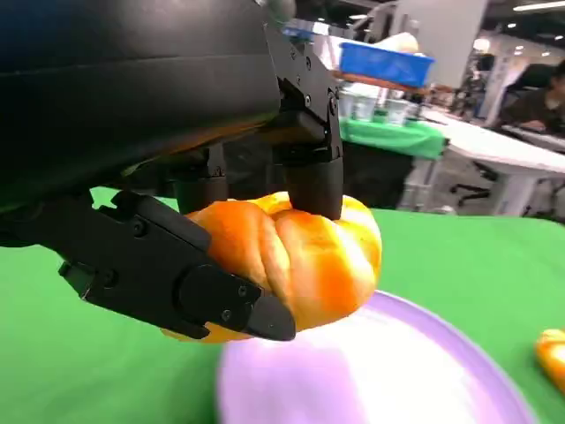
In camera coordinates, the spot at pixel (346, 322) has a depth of 11 inches.
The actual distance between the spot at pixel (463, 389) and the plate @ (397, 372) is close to 2 inches.
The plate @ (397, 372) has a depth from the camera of 10 inches.
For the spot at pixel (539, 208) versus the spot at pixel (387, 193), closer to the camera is the spot at pixel (387, 193).
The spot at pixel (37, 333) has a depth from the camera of 10 inches.
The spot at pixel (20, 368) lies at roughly 8 inches from the camera.
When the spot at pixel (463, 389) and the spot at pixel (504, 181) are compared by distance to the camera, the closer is the spot at pixel (463, 389).
